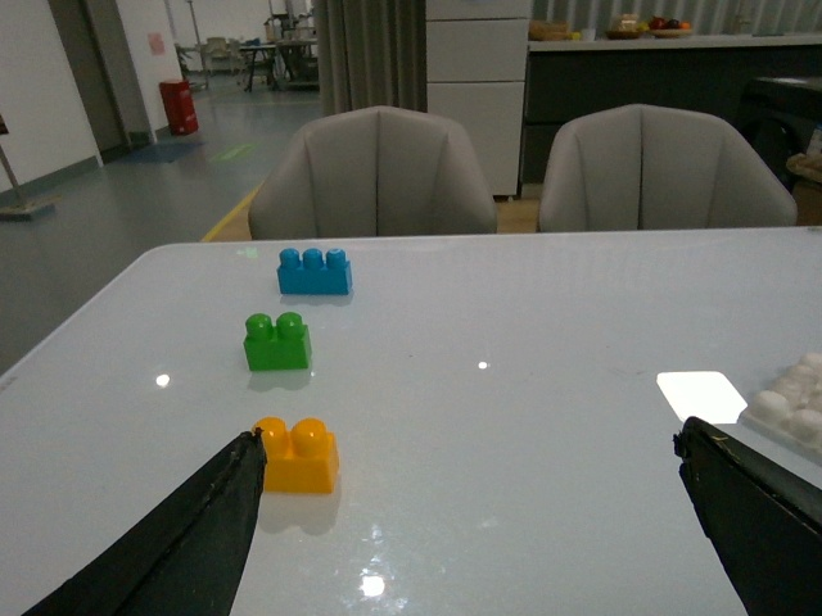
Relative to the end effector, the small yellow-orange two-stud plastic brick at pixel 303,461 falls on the left.
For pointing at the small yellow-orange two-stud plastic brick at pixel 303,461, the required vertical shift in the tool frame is down.
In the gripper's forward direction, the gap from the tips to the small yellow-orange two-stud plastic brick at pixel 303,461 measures 20.8cm.
